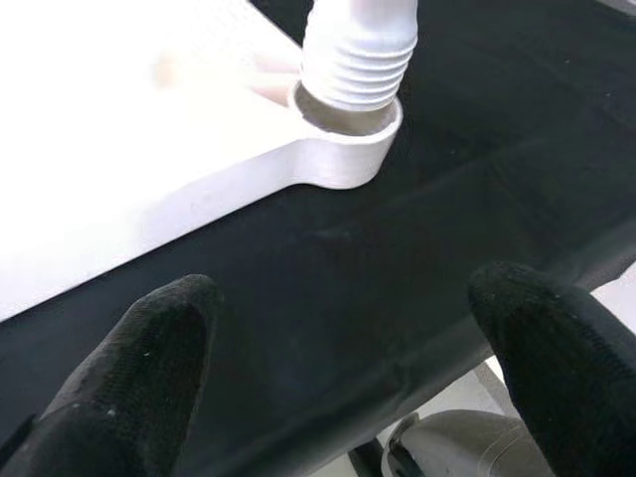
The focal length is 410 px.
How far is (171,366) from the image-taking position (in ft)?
0.237

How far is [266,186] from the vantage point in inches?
9.11

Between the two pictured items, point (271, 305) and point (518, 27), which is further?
point (518, 27)

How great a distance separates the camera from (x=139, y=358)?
0.066 metres

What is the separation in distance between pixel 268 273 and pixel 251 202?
4.7cm

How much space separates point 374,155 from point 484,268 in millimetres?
147

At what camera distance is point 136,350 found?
67 millimetres

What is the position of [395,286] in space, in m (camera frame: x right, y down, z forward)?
(0.040, 0.027, 0.222)

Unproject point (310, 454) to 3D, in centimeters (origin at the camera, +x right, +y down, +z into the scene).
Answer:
(-0.5, 9.7, 18.1)

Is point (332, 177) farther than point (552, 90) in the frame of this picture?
No

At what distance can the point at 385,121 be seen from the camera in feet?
0.736

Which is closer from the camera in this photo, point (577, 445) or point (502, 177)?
point (577, 445)

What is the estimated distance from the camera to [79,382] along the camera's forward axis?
0.202 feet

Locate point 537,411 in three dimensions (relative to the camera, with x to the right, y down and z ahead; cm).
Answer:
(4.1, 3.3, 7.7)

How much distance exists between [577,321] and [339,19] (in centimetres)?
15.4

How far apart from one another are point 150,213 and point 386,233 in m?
0.127

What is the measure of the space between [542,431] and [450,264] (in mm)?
164

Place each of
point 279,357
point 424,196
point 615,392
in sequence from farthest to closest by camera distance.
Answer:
point 424,196 → point 279,357 → point 615,392

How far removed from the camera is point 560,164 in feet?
0.962

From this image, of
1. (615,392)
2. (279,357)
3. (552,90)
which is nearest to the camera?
(615,392)

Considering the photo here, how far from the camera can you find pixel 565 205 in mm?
274

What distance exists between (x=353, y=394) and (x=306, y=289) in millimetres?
56

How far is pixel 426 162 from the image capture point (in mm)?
273
